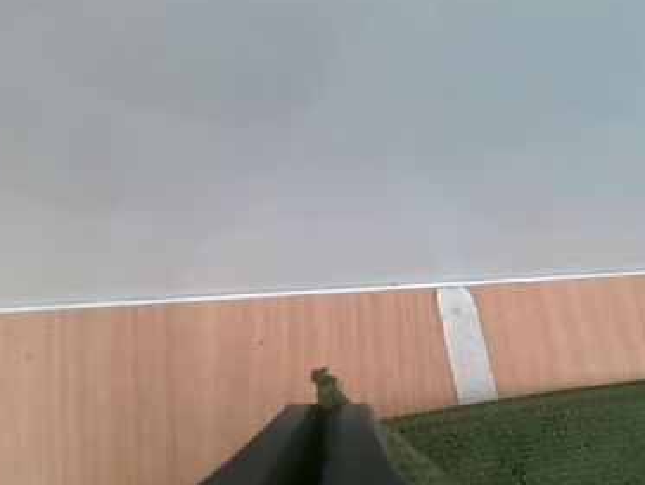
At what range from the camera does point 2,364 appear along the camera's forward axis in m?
0.17

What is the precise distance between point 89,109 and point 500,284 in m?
0.12

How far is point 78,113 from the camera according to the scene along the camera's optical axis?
11.0 cm

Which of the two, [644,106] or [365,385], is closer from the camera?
[644,106]

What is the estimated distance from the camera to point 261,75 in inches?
4.16

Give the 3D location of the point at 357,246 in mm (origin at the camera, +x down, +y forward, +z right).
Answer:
(1, 164, 9)

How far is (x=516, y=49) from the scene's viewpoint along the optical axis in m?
0.10

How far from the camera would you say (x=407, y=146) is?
0.414 feet

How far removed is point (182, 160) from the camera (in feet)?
0.41

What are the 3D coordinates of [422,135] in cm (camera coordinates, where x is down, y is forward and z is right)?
(-2.0, 12.4, 1.9)

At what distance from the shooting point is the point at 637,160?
140 millimetres

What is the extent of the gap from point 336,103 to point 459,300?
0.09 m

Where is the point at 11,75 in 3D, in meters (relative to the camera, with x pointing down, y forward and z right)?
(-0.024, 0.102, -0.044)

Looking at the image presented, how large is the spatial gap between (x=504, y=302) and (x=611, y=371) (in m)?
0.04

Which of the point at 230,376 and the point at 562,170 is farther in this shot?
the point at 230,376

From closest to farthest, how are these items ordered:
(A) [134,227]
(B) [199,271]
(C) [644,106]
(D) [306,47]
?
(D) [306,47] → (C) [644,106] → (A) [134,227] → (B) [199,271]

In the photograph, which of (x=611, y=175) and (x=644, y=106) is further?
(x=611, y=175)

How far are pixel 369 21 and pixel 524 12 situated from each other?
2.3cm

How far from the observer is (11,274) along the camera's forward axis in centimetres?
15.9

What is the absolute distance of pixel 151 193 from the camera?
133mm

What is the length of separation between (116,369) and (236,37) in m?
0.10

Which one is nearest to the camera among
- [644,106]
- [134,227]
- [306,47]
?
[306,47]
